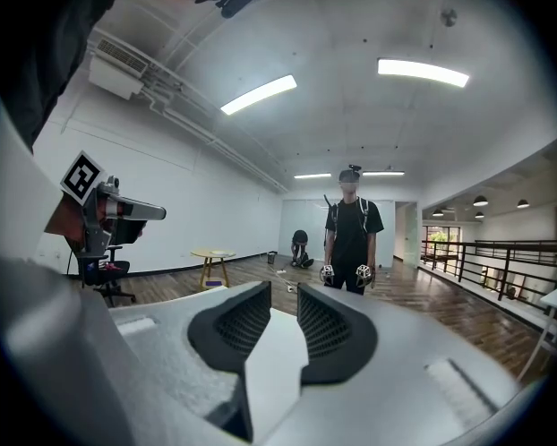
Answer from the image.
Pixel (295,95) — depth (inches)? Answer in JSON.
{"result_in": 79}
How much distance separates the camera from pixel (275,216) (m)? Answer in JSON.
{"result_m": 5.33}
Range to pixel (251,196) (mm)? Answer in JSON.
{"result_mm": 4125}
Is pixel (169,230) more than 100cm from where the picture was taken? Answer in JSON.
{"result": true}
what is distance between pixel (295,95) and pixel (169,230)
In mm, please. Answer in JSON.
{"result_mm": 3472}
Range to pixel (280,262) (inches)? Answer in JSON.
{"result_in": 159}
